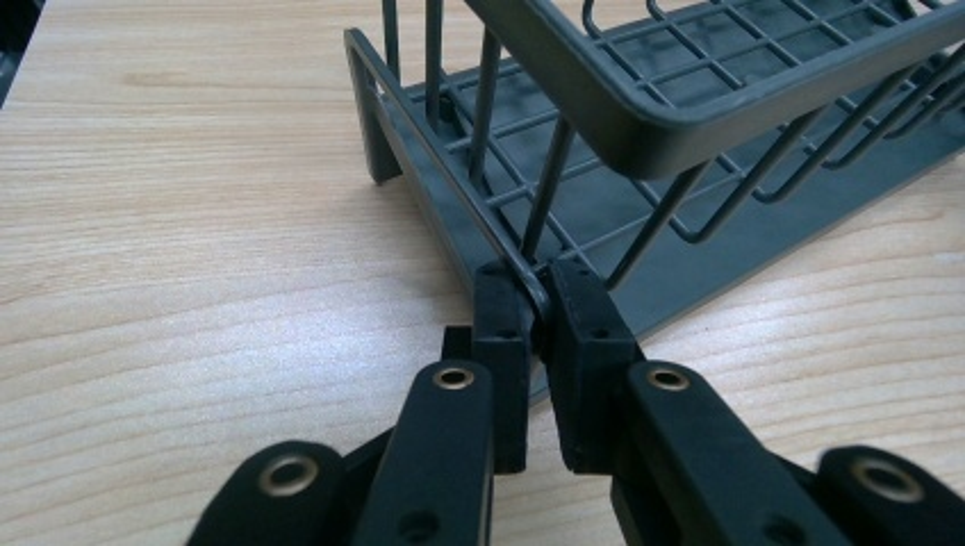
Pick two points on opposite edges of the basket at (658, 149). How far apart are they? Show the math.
Actual span: about 21.2 cm
Edges: (369, 168), (927, 168)
Apparent span = 927 - 369 = 558 px
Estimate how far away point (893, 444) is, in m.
0.143
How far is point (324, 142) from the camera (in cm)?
17.9
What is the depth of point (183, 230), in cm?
15.4
